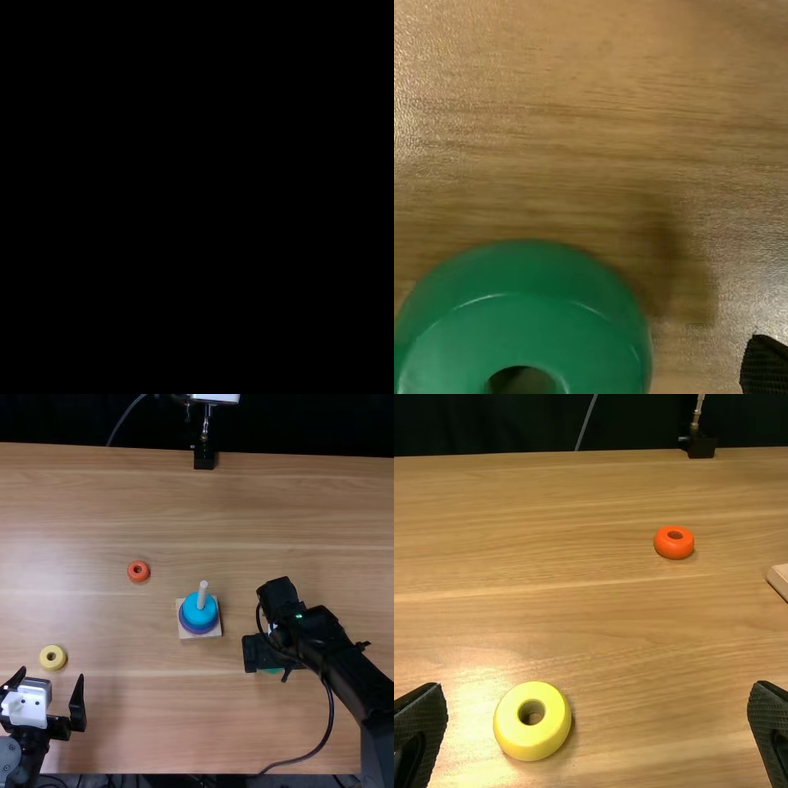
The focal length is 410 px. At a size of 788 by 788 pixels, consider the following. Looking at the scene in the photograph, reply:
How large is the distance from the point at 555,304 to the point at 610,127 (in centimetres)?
3.8

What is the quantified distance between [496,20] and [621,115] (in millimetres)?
31

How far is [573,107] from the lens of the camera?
8.4 centimetres

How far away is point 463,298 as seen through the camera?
74 mm

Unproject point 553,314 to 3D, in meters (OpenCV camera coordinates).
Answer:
(-0.007, 0.022, 0.076)

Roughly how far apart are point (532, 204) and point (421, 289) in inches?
1.19

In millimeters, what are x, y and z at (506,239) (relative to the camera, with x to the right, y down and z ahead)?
(-19, 10, 92)

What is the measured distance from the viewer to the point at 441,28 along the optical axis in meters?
0.075

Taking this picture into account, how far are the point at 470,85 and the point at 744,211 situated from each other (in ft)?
0.222

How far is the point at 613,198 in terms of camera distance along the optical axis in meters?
0.092

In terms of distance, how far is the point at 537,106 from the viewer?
0.273 feet

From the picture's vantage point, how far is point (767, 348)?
0.285 ft

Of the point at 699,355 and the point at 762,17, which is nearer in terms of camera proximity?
the point at 762,17

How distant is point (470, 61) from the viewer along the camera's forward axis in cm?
7.8

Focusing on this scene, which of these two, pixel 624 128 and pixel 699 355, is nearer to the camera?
pixel 624 128

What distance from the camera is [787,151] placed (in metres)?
0.095

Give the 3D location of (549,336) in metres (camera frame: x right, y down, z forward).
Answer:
(-0.008, 0.027, 0.077)

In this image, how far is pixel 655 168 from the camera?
9.1 centimetres

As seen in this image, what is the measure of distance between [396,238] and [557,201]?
0.124ft

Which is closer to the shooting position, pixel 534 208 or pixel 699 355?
pixel 534 208

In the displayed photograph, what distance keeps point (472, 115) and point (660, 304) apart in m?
0.065
